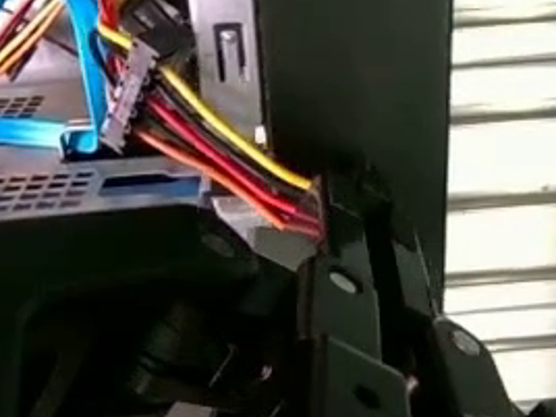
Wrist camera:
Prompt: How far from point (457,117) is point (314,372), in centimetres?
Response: Estimated: 27.7 cm.

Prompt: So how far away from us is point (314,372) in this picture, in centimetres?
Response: I'd say 9.3 cm.

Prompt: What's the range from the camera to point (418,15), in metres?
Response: 0.157 m, roughly.

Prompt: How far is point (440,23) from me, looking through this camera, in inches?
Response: The depth is 6.2 in.

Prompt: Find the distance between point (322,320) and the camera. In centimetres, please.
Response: Estimated at 11.2 cm.

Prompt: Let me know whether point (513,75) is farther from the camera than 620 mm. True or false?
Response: false

